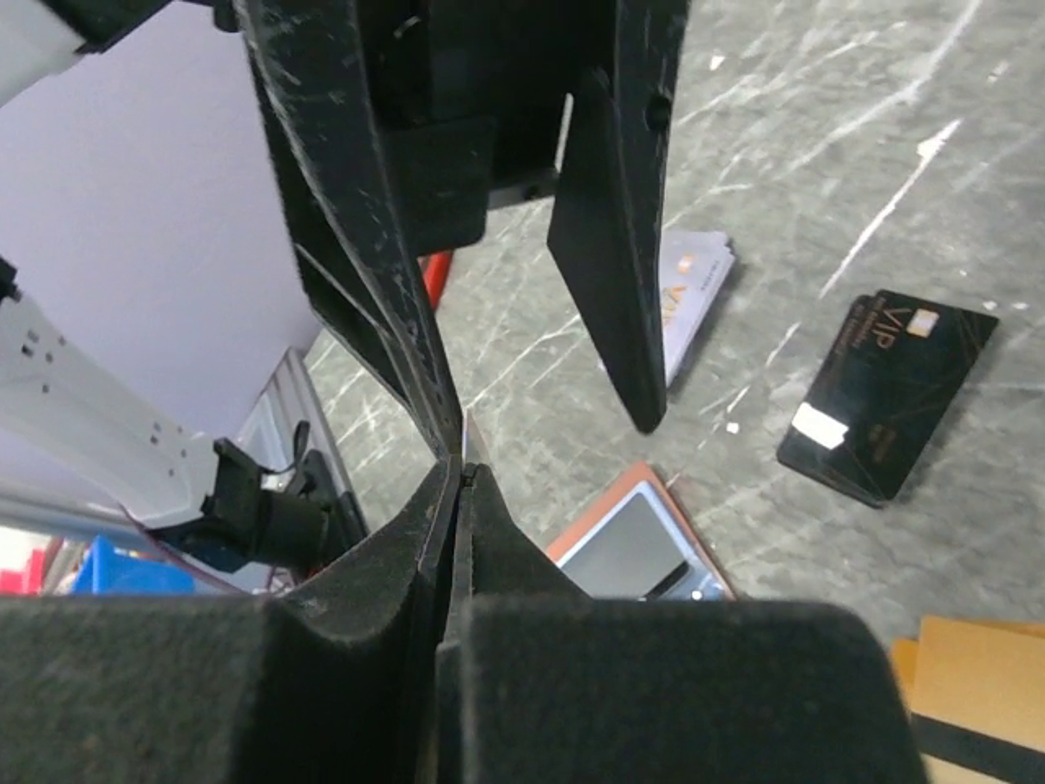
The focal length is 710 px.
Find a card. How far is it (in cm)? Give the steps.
Location: (911, 342)
Endpoints: (835, 488), (930, 303)
Span in the image = sqrt((930 - 835)^2 + (488 - 303)^2) = 208 px
Real span: about 8.9 cm
Depth = focal length * real span / span in the image = 710 * 8.9 / 208 = 30.4 cm
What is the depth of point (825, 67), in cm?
39.7
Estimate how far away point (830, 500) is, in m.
0.31
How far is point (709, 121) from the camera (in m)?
0.45
